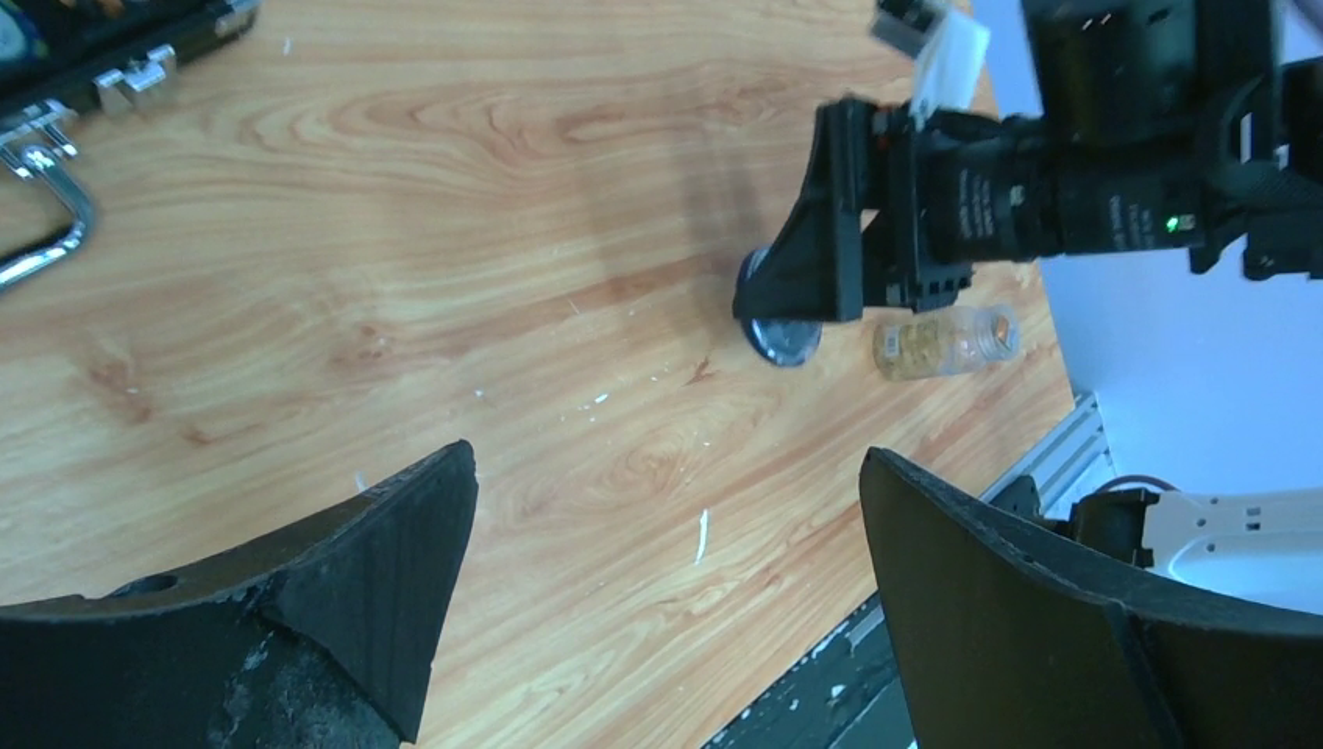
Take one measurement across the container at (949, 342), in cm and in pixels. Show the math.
Actual size ~ 10.3 cm
Edge pixels: (873, 354), (1018, 330)
Size in pixels = sqrt((1018 - 873)**2 + (354 - 330)**2) = 147 px
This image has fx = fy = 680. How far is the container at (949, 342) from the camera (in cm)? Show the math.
Depth = focal length * actual size / size in pixels = 680 * 10.3 / 147 = 47.6 cm
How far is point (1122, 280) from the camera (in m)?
0.73
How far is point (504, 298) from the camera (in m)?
0.34
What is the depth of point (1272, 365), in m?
0.66
